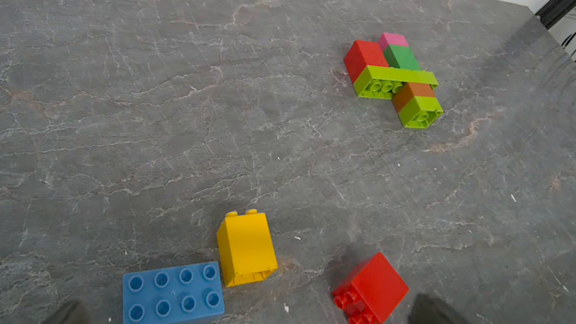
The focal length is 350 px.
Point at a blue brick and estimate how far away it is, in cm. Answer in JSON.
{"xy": [172, 297], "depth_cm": 22.7}
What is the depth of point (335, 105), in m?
0.395
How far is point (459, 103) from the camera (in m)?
0.463
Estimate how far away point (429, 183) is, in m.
0.371
